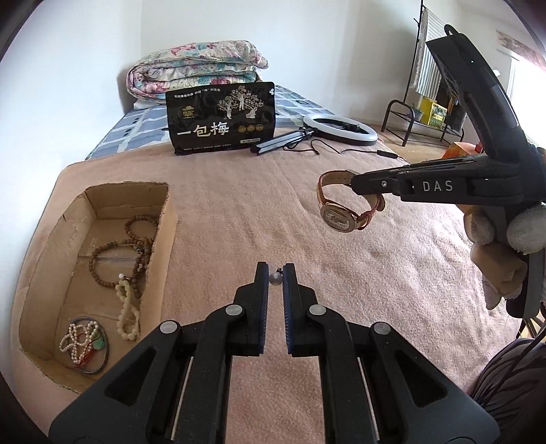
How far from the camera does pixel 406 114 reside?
170.0 centimetres

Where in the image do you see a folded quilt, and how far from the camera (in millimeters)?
[195,77], 848 millimeters

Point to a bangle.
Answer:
(84,342)

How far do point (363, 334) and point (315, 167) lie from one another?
15.80 inches

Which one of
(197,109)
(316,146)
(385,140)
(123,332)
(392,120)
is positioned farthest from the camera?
(392,120)

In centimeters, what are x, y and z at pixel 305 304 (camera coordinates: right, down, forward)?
(1.3, 3.7, 8.1)

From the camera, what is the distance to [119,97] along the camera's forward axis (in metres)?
0.708

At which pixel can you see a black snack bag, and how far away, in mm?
(220, 118), 407 mm

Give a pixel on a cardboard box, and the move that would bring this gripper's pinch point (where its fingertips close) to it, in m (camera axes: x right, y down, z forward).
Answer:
(167, 219), offset (-0.123, -0.030, 0.092)

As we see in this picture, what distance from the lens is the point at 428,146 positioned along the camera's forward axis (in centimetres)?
179.6

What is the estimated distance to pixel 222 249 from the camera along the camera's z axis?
25.8 centimetres

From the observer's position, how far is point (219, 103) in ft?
1.275

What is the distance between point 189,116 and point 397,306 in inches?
19.32

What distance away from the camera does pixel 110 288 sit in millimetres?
185

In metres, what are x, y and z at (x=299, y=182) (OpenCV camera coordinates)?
(0.047, -0.059, 0.381)

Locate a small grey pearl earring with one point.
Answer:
(275,278)

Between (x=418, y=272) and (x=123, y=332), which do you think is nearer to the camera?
(x=123, y=332)

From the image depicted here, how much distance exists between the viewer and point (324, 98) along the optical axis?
164.1 centimetres

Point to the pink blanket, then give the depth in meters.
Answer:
(256, 205), 0.323 meters

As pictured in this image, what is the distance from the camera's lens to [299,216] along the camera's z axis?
0.316 meters

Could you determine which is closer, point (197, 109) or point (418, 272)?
point (418, 272)

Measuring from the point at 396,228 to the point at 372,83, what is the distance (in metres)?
2.035

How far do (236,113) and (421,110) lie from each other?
7.190 ft
